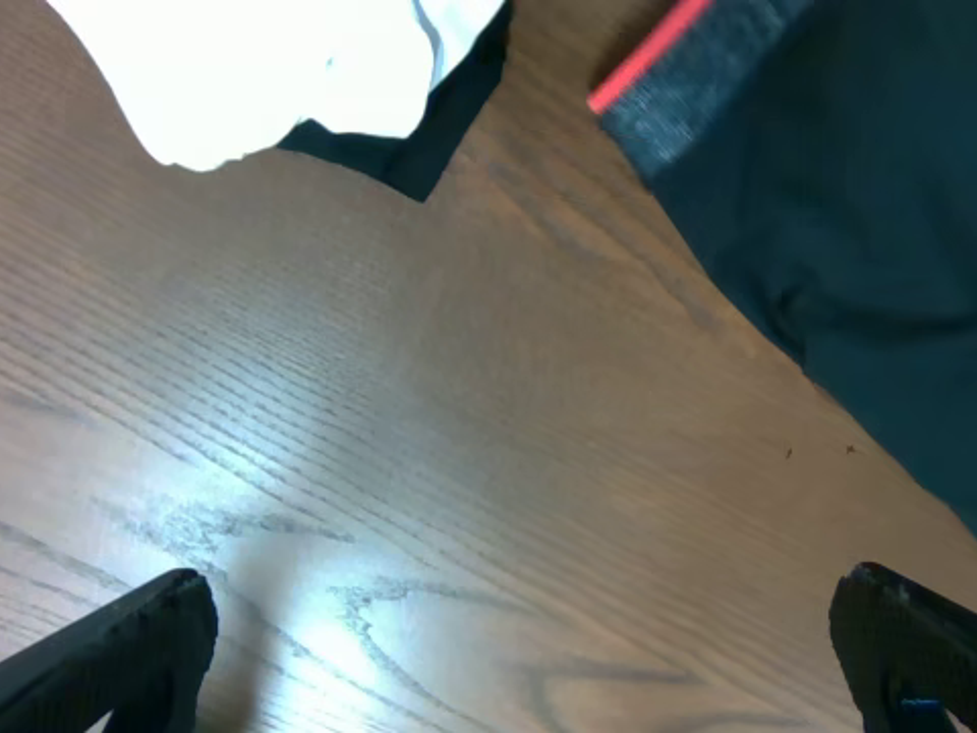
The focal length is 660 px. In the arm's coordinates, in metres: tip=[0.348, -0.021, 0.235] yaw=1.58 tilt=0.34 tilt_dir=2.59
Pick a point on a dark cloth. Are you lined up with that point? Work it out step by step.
Dark cloth: at (884, 184)
Going straight down, the gripper lands at: (436, 353)
Gap right in the image ~ 0.240 m
Gap up in the image ~ 0.089 m
Image right, in the arm's axes = (cos(yaw), sin(yaw)) = (cos(1.58), sin(1.58)) = (-0.009, 1.000)
Image up, in the arm's axes = (-sin(yaw), cos(yaw)) = (-1.000, -0.009)
Move = gap right * image right + gap up * image up = 0.240 * (-0.009, 1.000) + 0.089 * (-1.000, -0.009) = (-0.091, 0.239) m
Goal = tip + move = (0.348, -0.021) + (-0.091, 0.239) = (0.257, 0.218) m
Length of the move = sqrt((-0.091)**2 + 0.239**2) = 0.256 m
Lined up (within 0.02 m)? 0.256 >= 0.02, so no
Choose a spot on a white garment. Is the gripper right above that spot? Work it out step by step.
White garment: at (224, 70)
Going straight down, the gripper lands at: (436, 353)
Gap right in the image ~ -0.080 m
Gap up in the image ~ 0.118 m
Image right, in the arm's axes = (cos(yaw), sin(yaw)) = (cos(1.58), sin(1.58)) = (-0.009, 1.000)
Image up, in the arm's axes = (-sin(yaw), cos(yaw)) = (-1.000, -0.009)
Move = gap right * image right + gap up * image up = -0.080 * (-0.009, 1.000) + 0.118 * (-1.000, -0.009) = (-0.117, -0.081) m
Goal = tip + move = (0.348, -0.021) + (-0.117, -0.081) = (0.231, -0.102) m
Length of the move = sqrt((-0.117)**2 + (-0.081)**2) = 0.142 m
Lined up (within 0.02 m)? 0.142 >= 0.02, so no
